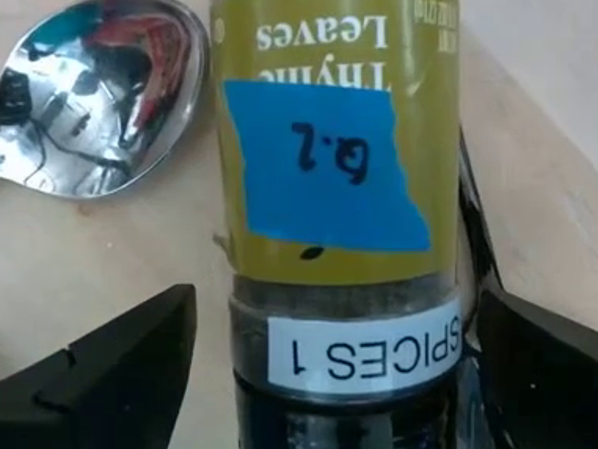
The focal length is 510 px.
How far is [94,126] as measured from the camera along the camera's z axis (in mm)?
101

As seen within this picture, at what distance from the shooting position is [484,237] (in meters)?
0.121

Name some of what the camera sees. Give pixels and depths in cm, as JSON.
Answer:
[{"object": "thyme spice jar", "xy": [330, 173], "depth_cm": 7.4}, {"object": "metal spoon", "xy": [96, 87], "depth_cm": 9.8}]

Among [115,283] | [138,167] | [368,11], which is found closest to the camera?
[368,11]

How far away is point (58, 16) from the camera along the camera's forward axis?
0.326 feet

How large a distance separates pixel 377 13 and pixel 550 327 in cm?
5.6

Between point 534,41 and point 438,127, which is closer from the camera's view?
point 438,127

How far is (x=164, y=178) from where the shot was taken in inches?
4.81

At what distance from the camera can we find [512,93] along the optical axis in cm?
11.6

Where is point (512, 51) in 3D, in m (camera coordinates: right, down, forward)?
(0.048, -0.039, 0.114)

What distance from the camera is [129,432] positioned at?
7.3 centimetres

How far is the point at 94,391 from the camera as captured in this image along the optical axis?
0.062m

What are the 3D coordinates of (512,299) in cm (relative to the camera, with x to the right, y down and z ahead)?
(4.0, 1.4, 9.7)

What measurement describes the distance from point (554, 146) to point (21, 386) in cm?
11.5

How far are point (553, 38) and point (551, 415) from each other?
3.16 inches

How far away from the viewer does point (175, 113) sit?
10.1 centimetres

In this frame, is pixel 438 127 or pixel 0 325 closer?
pixel 438 127
